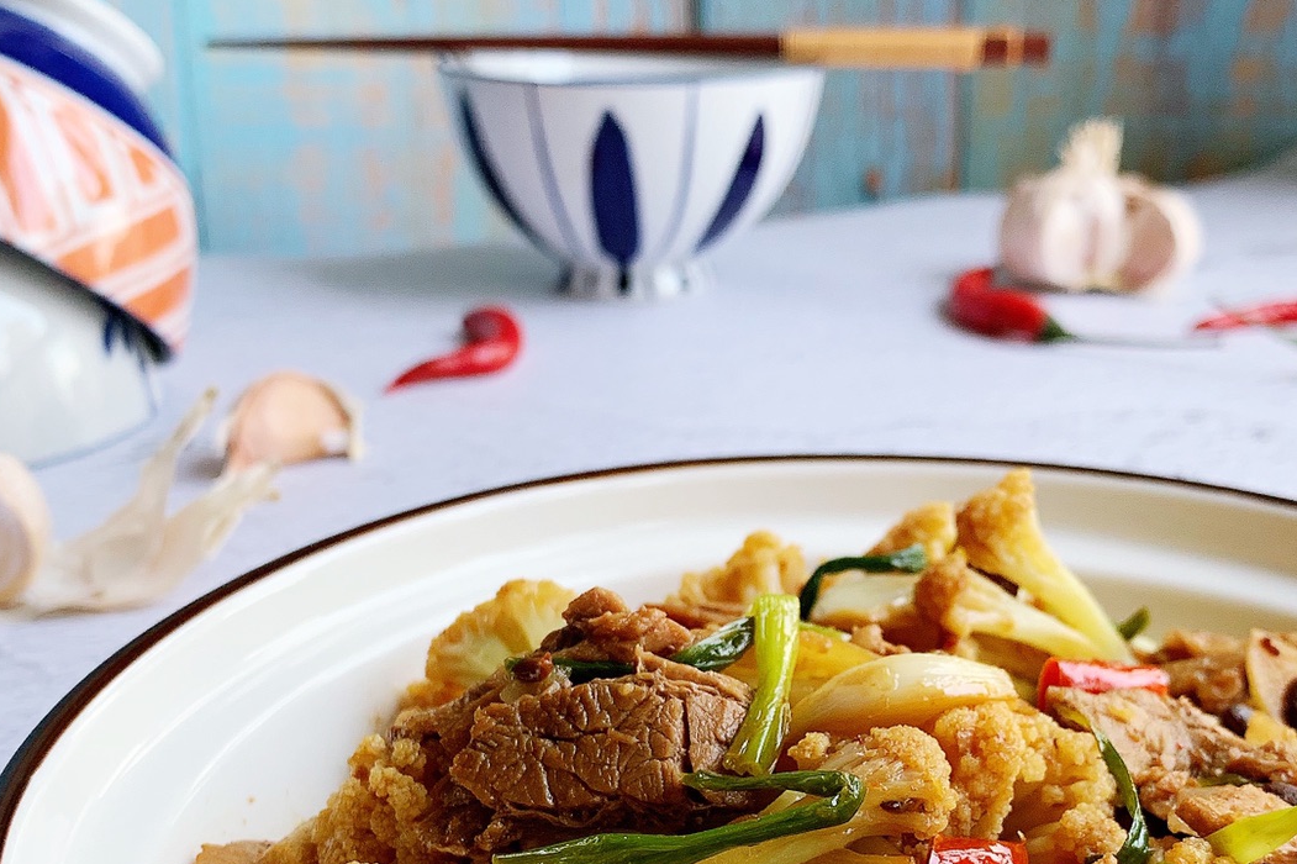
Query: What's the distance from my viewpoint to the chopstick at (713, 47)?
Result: 72.5 centimetres
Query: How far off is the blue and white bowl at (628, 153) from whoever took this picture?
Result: 72.4 centimetres
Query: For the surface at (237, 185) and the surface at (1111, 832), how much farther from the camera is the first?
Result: 50.7 centimetres
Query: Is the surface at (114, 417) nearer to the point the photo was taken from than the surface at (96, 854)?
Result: No
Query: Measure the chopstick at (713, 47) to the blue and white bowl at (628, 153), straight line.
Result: 3.8 centimetres
